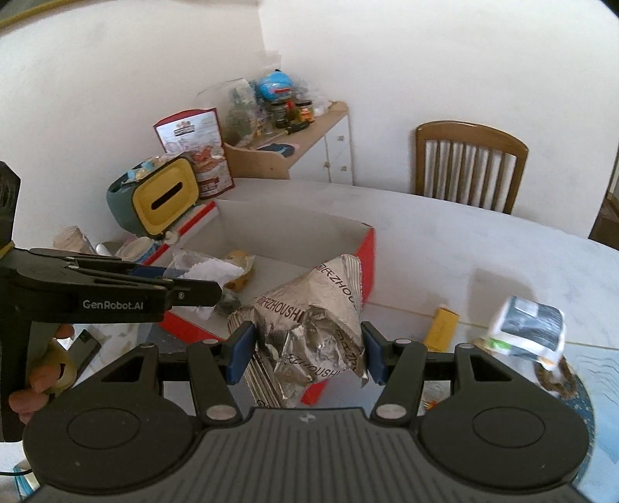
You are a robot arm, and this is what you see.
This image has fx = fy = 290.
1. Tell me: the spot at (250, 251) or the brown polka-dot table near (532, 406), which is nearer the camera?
No brown polka-dot table in this image.
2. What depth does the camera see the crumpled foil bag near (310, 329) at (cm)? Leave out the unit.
12.3
